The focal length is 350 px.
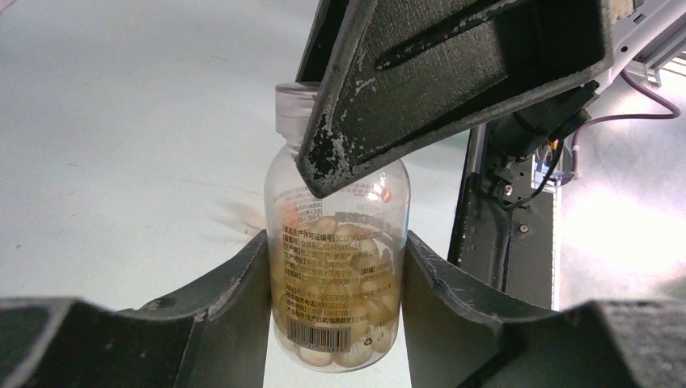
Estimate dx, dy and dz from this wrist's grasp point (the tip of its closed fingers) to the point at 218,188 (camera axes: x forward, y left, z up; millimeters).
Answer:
(276, 154, 26)

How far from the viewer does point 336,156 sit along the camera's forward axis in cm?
8.7

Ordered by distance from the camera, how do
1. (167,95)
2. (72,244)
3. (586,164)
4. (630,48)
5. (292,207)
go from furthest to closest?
(586,164) > (167,95) > (72,244) > (630,48) > (292,207)

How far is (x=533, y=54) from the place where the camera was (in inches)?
3.53

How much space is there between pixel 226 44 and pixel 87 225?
320 mm

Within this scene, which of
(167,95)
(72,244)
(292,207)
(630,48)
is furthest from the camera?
(167,95)

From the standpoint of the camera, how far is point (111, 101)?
46.2 centimetres

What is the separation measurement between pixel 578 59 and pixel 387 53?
4.7 centimetres

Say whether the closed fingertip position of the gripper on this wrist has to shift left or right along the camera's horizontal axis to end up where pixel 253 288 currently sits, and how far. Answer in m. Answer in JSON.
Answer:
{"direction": "left", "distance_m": 0.024}

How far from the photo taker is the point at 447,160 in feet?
1.609

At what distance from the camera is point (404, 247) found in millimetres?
121

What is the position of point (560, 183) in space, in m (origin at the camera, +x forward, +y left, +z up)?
(0.491, -0.305, 0.015)

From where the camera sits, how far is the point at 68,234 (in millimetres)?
379

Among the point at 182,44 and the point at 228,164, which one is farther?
the point at 182,44

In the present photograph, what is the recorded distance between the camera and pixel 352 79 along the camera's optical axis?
0.082 metres

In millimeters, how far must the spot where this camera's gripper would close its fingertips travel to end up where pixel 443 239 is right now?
315

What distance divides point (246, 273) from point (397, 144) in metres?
0.054

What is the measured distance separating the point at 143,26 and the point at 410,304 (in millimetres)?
602

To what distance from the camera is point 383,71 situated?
8.3 cm

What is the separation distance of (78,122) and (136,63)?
117 millimetres

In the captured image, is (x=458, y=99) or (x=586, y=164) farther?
(x=586, y=164)

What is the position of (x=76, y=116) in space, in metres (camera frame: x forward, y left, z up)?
(0.446, 0.348, 0.101)

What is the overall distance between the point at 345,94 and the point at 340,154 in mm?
14

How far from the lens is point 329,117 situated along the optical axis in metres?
0.084

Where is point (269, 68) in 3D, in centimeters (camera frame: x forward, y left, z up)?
(51.9, 11.3, 18.9)

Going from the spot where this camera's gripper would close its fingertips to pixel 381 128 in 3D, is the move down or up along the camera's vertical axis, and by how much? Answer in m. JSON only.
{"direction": "up", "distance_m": 0.035}
